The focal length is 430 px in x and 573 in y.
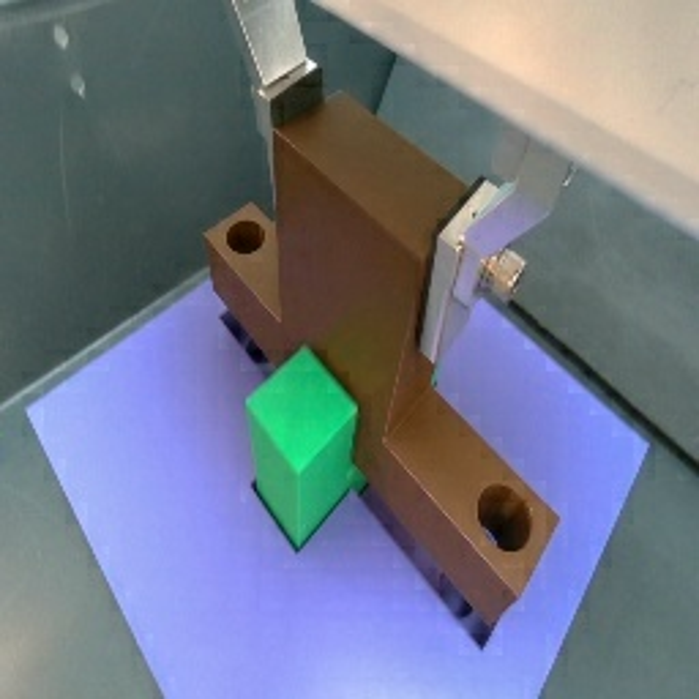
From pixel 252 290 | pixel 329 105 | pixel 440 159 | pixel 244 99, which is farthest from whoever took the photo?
pixel 440 159

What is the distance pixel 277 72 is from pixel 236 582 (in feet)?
0.49

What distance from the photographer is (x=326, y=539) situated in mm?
190

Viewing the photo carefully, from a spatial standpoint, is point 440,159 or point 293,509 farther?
point 440,159

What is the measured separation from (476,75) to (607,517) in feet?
0.64

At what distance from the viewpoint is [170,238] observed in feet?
1.03

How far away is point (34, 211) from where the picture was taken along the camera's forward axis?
0.812 ft

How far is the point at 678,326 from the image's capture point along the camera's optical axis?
0.29 m

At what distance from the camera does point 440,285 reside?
0.370ft

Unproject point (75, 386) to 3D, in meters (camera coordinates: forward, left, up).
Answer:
(0.216, 0.136, -0.014)

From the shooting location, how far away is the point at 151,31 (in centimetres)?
25.9

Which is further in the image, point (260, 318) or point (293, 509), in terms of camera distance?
point (260, 318)

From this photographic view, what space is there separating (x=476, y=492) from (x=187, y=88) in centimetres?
26.3

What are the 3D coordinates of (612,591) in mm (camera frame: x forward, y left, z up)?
(244, -157, -105)

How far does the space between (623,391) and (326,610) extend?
252mm

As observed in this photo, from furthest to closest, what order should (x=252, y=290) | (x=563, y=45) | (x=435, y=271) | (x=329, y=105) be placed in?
(x=252, y=290)
(x=329, y=105)
(x=435, y=271)
(x=563, y=45)

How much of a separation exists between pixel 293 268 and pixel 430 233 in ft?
0.20

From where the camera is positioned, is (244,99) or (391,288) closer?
(391,288)

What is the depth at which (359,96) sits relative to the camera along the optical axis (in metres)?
0.39

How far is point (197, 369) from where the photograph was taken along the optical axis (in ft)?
0.75

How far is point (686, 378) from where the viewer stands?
0.940 ft

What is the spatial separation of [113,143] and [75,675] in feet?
0.74

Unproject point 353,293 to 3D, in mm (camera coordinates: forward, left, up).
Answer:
(137, -4, 13)
